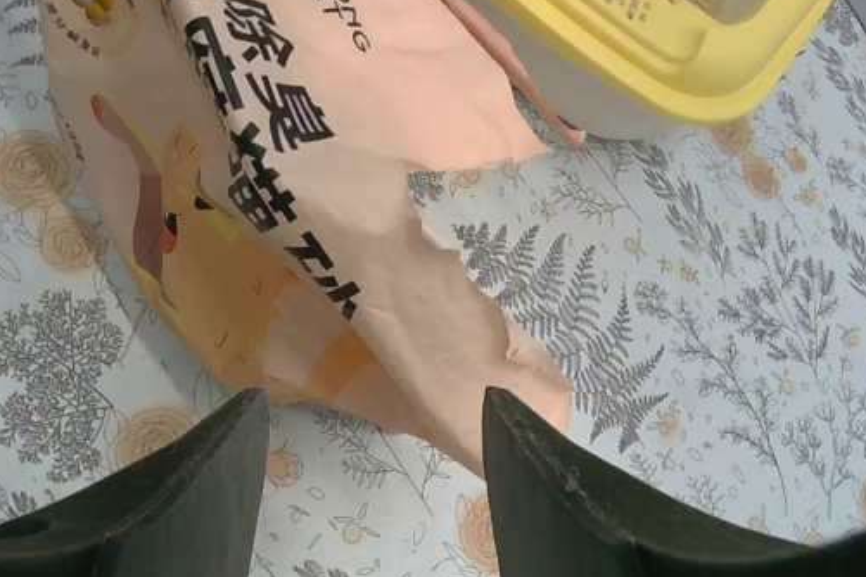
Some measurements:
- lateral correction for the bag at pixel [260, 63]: Left.
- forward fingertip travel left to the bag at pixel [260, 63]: 8.8 cm.
